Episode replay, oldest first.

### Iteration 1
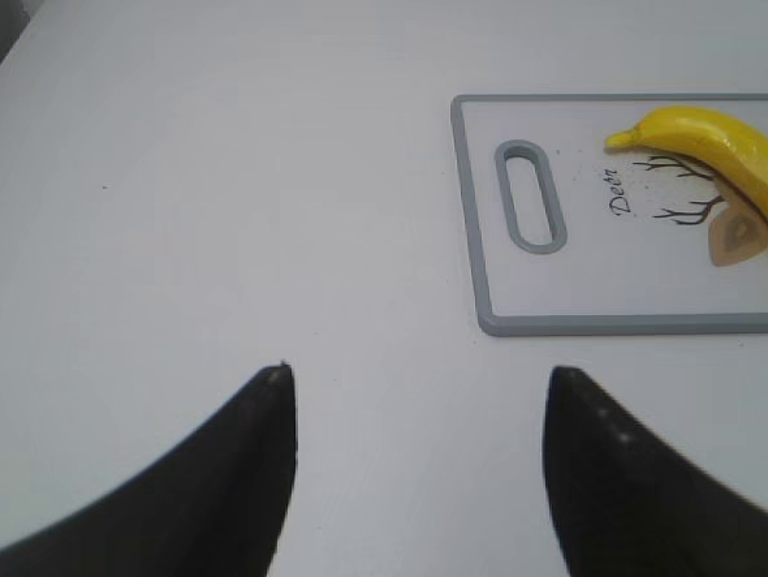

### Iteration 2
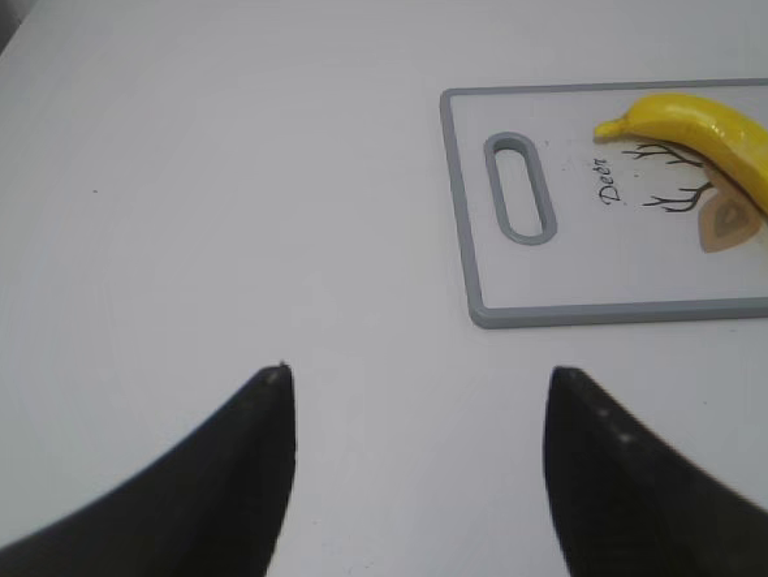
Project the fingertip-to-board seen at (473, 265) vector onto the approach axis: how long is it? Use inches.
Approx. 11.3 in.
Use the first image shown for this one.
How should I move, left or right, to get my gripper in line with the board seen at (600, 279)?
Right.
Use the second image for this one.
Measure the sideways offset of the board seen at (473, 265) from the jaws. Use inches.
Right: 1.5 in.
